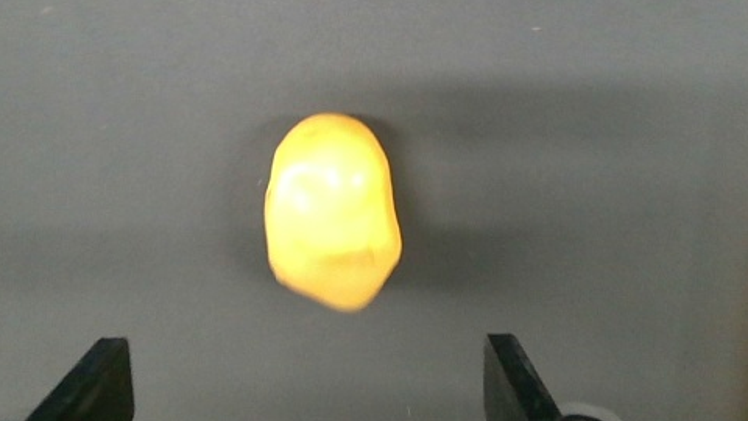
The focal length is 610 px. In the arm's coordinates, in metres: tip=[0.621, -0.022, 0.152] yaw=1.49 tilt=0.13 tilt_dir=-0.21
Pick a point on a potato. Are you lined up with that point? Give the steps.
Potato: at (331, 211)
Spot straight below the gripper: (328, 237)
Gap right in the image ≈ 0.002 m
Gap up in the image ≈ 0.012 m
Image right, in the arm's axes = (cos(yaw), sin(yaw)) = (cos(1.49), sin(1.49)) = (0.081, 0.997)
Image up, in the arm's axes = (-sin(yaw), cos(yaw)) = (-0.997, 0.081)
Move = gap right × image right + gap up × image up = 0.002 × (0.081, 0.997) + 0.012 × (-0.997, 0.081) = (-0.012, 0.003) m
Goal = tip + move = (0.621, -0.022) + (-0.012, 0.003) = (0.609, -0.019) m
Distance to move = √((-0.012)² + 0.003²) = 0.012 m
Lined up (within 0.02 m)? 0.012 < 0.02, so yes
